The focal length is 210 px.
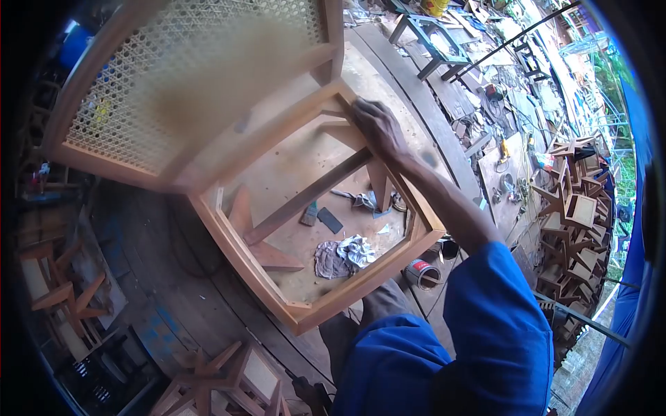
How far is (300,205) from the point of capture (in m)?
0.561

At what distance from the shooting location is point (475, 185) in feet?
4.614

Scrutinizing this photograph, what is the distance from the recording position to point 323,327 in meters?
0.851

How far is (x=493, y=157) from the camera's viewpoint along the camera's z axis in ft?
5.250

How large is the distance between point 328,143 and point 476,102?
1.782m

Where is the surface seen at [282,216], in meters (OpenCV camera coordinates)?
(-0.140, 0.012, 0.568)

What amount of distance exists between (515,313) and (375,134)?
388 millimetres

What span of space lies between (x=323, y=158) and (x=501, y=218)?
1.887 m

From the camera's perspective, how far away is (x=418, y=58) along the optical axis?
1451 millimetres

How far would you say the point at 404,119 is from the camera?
36.57 inches

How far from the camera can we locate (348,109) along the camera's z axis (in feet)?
1.506

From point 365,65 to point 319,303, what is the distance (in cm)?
107.2

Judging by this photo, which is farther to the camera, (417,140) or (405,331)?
(417,140)

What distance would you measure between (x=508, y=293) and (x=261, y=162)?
38.40 inches

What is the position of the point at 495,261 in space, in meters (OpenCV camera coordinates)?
(0.235, 0.071, 0.237)

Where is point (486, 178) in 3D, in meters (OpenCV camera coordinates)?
(1.398, -0.317, 1.567)

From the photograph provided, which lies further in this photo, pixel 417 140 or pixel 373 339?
pixel 417 140

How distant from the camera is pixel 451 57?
1.079m

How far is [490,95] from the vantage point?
1545mm

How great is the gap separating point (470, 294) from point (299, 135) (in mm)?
887
